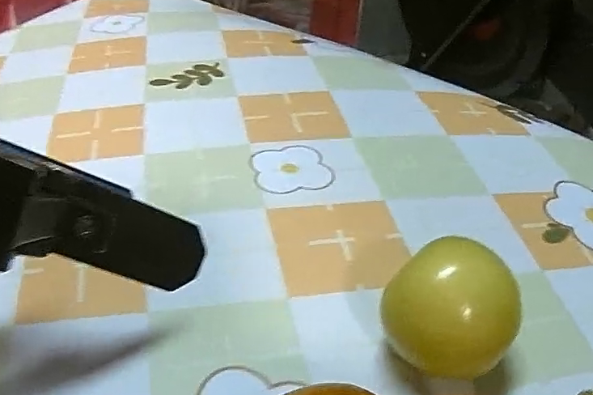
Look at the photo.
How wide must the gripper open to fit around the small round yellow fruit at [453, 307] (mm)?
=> 43 mm
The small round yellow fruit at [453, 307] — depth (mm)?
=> 182 mm
